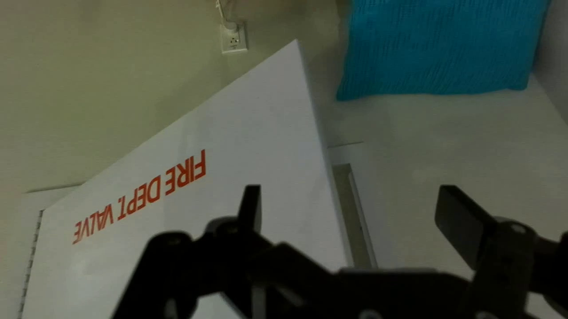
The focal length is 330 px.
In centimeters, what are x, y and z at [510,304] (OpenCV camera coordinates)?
(5.0, 3.2, 7.3)

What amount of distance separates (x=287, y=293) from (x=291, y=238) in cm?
21.1

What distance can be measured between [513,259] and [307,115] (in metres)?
0.25

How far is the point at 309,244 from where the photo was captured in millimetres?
277

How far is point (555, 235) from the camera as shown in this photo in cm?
61.5

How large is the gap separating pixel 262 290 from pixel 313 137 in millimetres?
226

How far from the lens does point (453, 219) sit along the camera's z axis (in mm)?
144

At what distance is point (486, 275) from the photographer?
8.5cm

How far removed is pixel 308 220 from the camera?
0.28 metres

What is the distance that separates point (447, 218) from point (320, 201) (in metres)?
0.14

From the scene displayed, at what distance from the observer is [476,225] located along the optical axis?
0.13 metres

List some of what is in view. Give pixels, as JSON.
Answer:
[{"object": "door", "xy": [248, 133]}]

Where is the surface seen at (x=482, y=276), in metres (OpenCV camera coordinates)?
(0.051, 0.030, 0.085)

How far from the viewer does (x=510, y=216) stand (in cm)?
63.2

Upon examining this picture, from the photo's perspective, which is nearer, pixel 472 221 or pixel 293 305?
pixel 293 305

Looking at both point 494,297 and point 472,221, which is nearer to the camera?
point 494,297

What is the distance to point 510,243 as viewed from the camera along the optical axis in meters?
0.10
